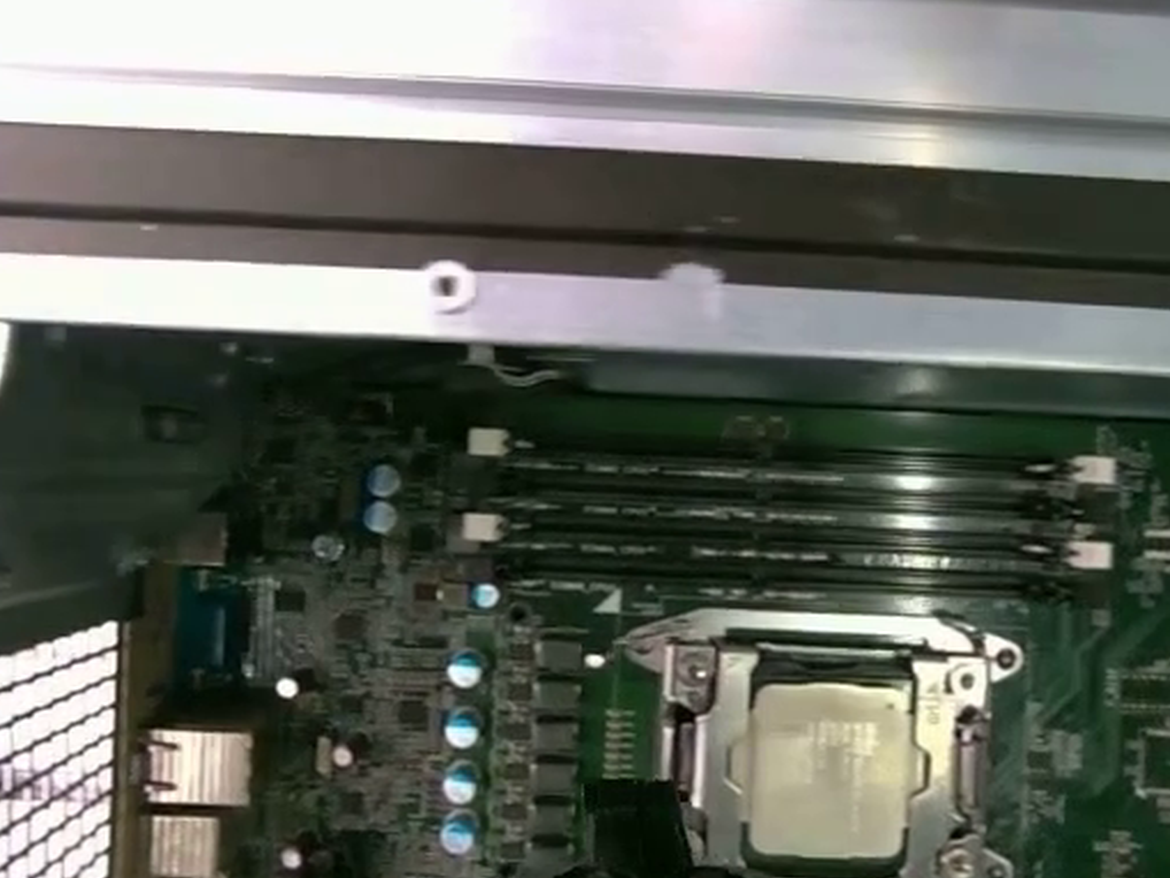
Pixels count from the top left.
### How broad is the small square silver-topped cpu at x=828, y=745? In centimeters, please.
Around 4.4 cm

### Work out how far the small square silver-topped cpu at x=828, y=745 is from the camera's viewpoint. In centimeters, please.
Around 22.6 cm

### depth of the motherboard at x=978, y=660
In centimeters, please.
Around 23.0 cm

